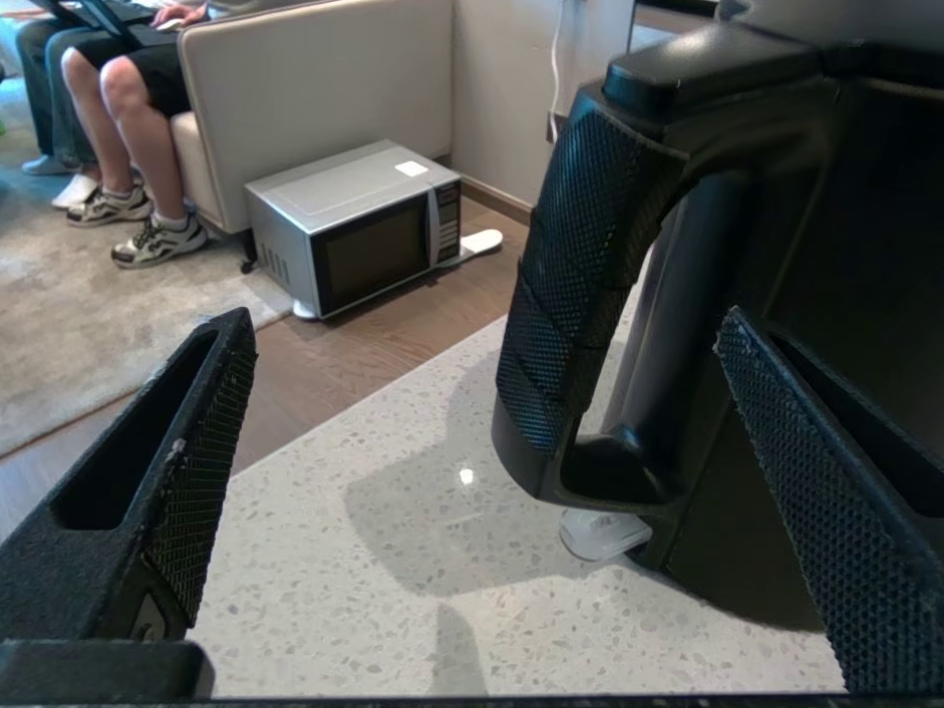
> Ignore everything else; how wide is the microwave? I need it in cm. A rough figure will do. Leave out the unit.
56
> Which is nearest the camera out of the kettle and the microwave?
kettle
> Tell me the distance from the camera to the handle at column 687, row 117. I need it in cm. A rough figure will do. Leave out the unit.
12
